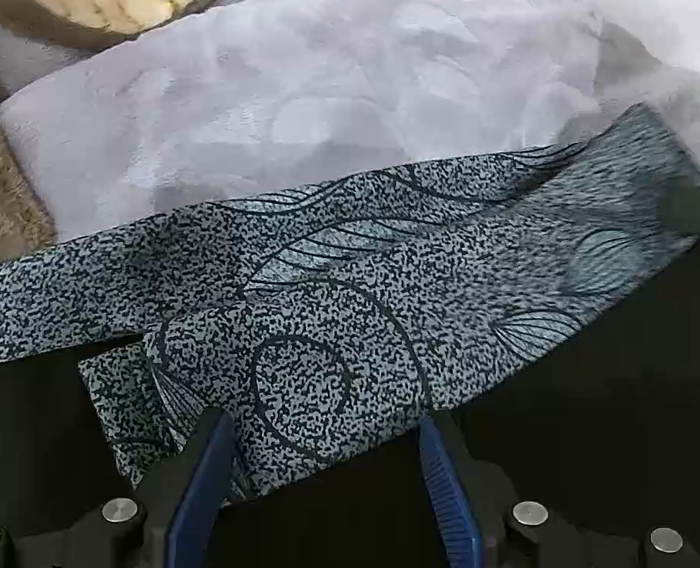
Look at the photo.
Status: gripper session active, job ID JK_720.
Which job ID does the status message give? The job ID is JK_720.
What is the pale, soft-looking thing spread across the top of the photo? A fuzzy whitish-grey cloth or blanket
Find the distance between the point at x=592, y=390 and the camera. approx. 12.4 cm
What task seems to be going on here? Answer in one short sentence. A gripper seems to be handling or folding a piece of patterned fabric.
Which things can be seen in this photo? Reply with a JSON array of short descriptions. ["patterned fabric strip", "pale fuzzy cloth", "black surface", "gripper with two blue-padded fingers", "brown fuzzy material", "pale yellowish object"]
